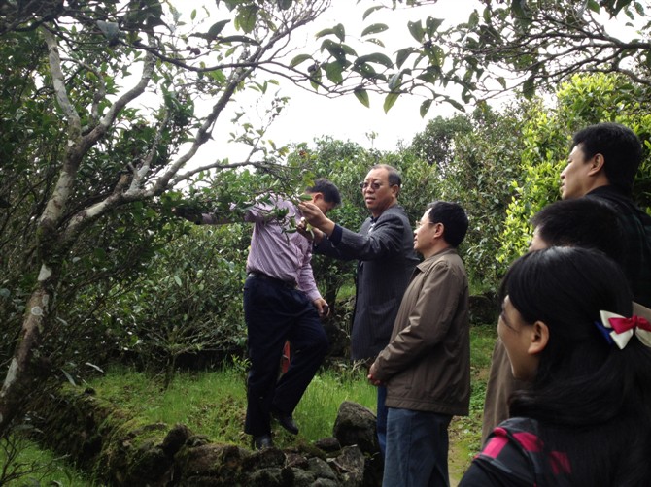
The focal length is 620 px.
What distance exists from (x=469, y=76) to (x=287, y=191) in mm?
1639

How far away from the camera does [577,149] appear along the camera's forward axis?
281 cm

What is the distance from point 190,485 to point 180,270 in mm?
3543

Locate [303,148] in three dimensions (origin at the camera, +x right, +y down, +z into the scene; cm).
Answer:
(-15, -67, 438)

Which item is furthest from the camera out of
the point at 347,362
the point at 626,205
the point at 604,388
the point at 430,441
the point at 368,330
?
the point at 347,362

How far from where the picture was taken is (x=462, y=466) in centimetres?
621

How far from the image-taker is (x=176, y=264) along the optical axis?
733cm

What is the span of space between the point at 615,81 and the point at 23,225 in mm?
5155

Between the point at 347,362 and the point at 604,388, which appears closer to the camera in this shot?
the point at 604,388

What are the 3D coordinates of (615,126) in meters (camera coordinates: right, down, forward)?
(1.29, -0.52, 2.75)

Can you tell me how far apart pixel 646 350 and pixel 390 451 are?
2367 millimetres

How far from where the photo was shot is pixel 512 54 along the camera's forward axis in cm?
412

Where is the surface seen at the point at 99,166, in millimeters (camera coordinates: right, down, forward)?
(-1085, -371, 2979)

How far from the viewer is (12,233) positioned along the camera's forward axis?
2801 millimetres

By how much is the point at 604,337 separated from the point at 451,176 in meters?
11.6

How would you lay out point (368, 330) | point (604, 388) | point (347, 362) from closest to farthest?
point (604, 388)
point (368, 330)
point (347, 362)

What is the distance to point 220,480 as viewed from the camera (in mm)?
4125

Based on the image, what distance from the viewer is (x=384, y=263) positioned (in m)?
4.50

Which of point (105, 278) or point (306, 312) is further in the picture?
point (306, 312)

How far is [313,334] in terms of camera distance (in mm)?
4754

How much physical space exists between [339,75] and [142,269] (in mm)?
1389

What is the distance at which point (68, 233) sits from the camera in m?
2.27

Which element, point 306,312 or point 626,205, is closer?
point 626,205
